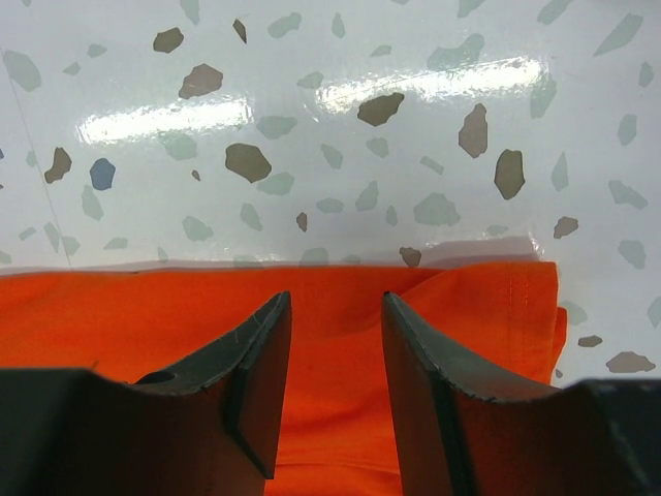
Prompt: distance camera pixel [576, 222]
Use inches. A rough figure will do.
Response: 7

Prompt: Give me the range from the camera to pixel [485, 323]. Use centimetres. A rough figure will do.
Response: 18

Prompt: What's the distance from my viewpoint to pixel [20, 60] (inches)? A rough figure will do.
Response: 7

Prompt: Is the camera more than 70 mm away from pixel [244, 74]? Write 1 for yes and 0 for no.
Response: 1

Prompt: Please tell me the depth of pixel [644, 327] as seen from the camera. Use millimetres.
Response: 183

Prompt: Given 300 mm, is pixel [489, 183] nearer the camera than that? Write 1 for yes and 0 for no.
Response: 1

